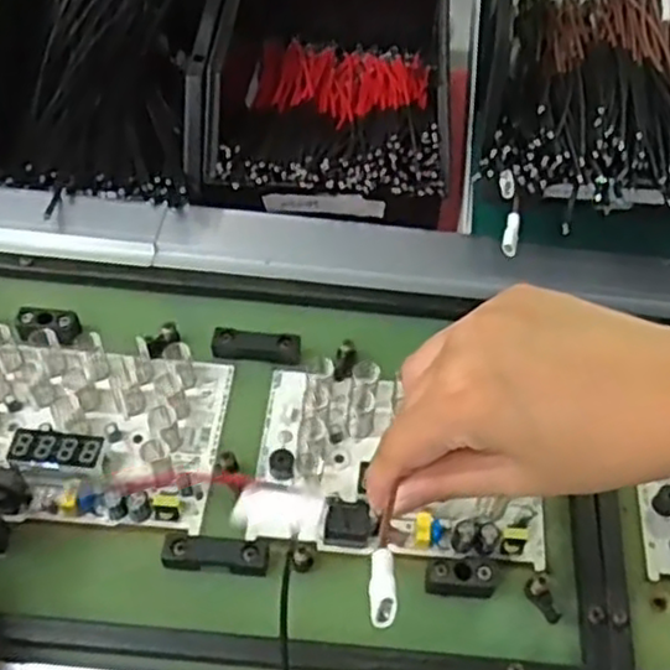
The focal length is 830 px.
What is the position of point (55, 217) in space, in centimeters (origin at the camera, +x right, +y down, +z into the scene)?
(-16.1, -6.8, 48.7)

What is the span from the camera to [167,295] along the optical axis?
463 mm

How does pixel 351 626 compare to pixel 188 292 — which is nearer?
pixel 351 626

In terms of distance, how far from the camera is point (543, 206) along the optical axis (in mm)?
476

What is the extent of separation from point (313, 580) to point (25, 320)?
20.0 centimetres

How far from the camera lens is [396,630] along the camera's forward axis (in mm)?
365

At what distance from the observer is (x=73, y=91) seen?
1.938 ft

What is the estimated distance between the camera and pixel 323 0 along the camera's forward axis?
66.6 cm

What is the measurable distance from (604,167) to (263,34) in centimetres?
35.3

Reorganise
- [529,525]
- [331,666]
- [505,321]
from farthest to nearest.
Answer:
[529,525], [331,666], [505,321]

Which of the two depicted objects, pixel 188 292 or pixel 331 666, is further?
pixel 188 292

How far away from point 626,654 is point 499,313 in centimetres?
16.8

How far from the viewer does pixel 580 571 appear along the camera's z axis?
0.378 m

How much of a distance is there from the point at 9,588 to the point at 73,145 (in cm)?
30.1

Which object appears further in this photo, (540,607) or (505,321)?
(540,607)

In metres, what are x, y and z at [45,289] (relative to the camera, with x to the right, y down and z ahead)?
(-0.156, -0.025, 0.458)

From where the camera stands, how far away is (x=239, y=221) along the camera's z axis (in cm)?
49.5

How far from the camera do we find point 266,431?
1.381 ft

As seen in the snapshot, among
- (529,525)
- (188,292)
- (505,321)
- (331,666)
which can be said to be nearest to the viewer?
(505,321)

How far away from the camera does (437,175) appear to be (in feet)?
1.669

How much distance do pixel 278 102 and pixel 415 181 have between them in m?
0.156

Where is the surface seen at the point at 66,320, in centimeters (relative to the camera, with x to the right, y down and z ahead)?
(-14.0, -0.8, 44.5)

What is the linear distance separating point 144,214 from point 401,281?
0.157 metres
